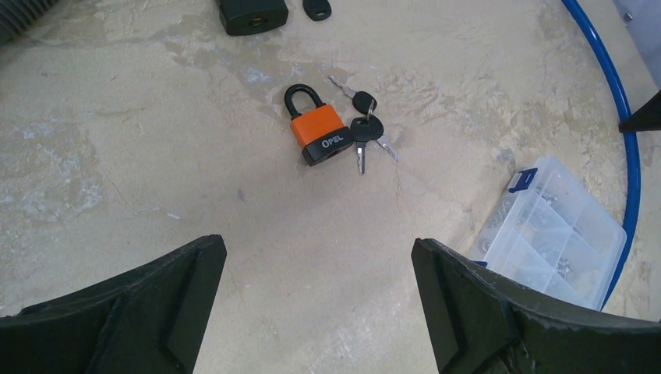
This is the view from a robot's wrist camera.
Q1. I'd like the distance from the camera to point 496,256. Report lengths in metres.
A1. 0.308 metres.

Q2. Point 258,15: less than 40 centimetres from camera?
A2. Yes.

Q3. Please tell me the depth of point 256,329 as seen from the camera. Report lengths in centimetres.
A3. 26.5 centimetres.

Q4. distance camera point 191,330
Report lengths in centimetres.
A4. 11.5 centimetres.

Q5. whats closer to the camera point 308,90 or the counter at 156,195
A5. The counter at 156,195.

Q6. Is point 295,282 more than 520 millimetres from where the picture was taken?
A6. No.

